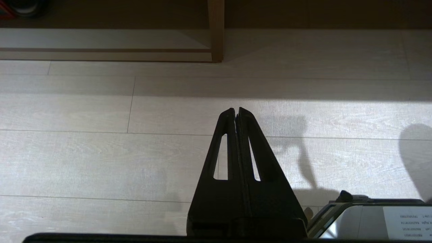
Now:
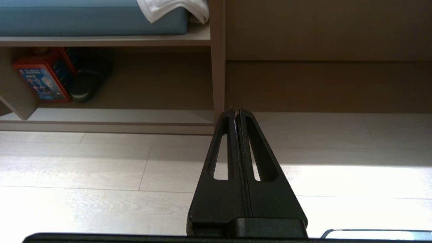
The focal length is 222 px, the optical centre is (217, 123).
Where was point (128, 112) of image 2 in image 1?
[99, 34]
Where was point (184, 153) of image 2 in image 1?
[176, 86]
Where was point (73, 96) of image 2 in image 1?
[17, 10]
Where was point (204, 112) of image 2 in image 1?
[197, 32]
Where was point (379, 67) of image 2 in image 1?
out of view
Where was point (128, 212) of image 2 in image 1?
[119, 157]
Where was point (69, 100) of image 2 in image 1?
[15, 16]
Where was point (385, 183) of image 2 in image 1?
[409, 123]
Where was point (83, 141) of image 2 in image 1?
[51, 73]
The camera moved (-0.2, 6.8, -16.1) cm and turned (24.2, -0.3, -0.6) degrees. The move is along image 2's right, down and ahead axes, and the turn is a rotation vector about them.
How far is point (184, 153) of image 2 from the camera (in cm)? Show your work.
In image 1: (176, 86)
Lens distortion: small
Corrected for the turn = (176, 86) rotated by (-24.2, 0.3, 0.6) degrees = (176, 181)
Shift in y = 181 - 153 = 28 px
Pixels from centre = 181 - 123 = 58 px
Depth = (focal length * move down - pixels from centre * move ahead) / shift = (222 * 6.8 - 58 * (-16.1)) / 28 = (1509.6 - (-933.8)) / 28 = 2443.4 / 28 = 87.3 cm
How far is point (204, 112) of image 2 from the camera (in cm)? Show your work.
In image 1: (197, 32)
Lens distortion: small
Corrected for the turn = (197, 32) rotated by (-24.2, 0.3, 0.6) degrees = (200, 130)
Shift in y = 130 - 112 = 18 px
Pixels from centre = 130 - 123 = 7 px
Depth = (focal length * move down - pixels from centre * move ahead) / shift = (222 * 6.8 - 7 * (-16.1)) / 18 = (1509.6 - (-112.7)) / 18 = 1622.3 / 18 = 90.1 cm
